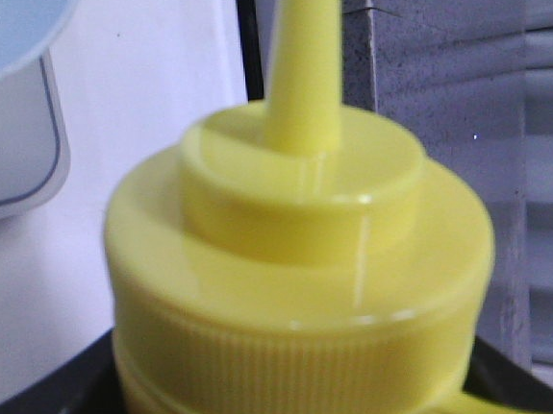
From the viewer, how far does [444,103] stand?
1.279 feet

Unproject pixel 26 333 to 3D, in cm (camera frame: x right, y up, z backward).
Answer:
(-10.8, -5.5, -20.9)

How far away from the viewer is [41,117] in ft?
0.57

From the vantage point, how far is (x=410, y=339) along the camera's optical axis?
57 mm

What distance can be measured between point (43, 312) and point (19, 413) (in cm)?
16.7

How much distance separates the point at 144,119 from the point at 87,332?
113 millimetres

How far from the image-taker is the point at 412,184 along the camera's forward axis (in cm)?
6.5

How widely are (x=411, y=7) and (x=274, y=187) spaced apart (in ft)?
0.98

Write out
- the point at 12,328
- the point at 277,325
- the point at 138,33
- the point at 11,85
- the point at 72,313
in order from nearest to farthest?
the point at 277,325
the point at 11,85
the point at 12,328
the point at 72,313
the point at 138,33

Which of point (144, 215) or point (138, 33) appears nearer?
point (144, 215)

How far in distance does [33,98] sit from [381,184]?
153 millimetres

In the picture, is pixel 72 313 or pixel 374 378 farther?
pixel 72 313

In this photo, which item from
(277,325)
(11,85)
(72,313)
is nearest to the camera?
(277,325)

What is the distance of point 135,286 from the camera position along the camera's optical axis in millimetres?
61

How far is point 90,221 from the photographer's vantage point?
0.765 feet

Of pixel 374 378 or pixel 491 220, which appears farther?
pixel 491 220

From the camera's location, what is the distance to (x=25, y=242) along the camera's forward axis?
208mm

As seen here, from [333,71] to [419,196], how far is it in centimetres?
2.2

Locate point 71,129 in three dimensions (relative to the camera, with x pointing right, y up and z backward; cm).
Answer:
(-9.5, 3.6, -22.3)

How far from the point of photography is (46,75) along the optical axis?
6.92 inches

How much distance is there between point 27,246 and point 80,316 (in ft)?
0.14

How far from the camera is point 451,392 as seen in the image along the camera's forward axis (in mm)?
66

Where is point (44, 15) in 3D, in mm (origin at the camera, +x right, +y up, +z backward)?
(-44, 37, -92)
